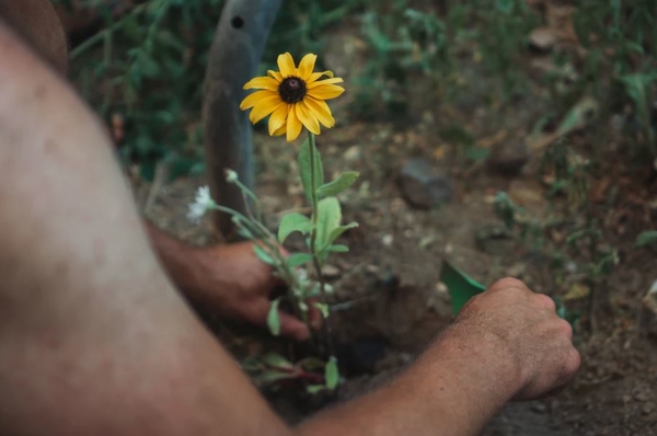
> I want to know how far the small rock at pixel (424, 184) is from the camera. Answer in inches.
The camera is 56.8 inches from the small rock at pixel (424, 184).
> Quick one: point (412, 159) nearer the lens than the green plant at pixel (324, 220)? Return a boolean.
false
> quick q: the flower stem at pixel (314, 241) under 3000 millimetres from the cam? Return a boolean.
true
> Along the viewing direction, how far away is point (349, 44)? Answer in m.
Somewhere near 1.681 metres.
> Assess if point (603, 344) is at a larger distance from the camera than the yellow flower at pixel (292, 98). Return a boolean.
true
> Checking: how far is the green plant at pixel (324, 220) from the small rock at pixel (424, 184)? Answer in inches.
It comes to 10.8 inches.
